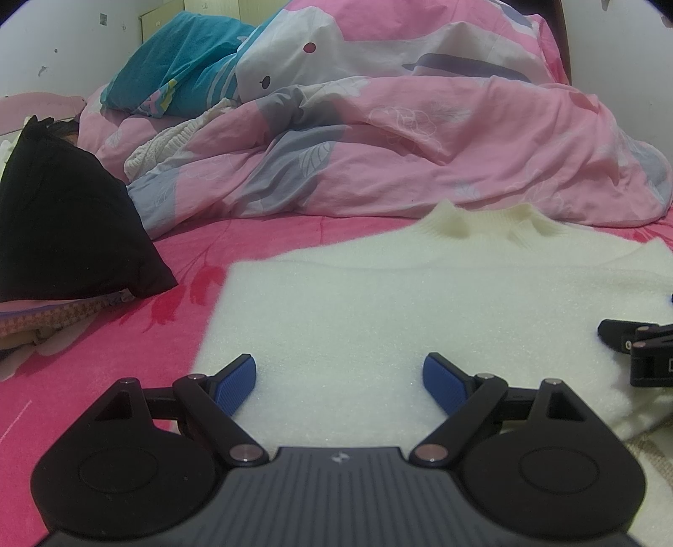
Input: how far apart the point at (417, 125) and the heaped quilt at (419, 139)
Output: 0.9 in
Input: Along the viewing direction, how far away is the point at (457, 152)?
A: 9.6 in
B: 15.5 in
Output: B
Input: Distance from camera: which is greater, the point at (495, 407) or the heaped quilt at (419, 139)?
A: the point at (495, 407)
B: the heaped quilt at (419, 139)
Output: B
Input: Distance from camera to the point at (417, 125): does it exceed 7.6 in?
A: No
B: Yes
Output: B
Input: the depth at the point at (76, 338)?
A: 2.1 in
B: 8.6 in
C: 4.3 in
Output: B
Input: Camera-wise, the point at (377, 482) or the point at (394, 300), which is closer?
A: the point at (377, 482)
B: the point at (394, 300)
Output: A
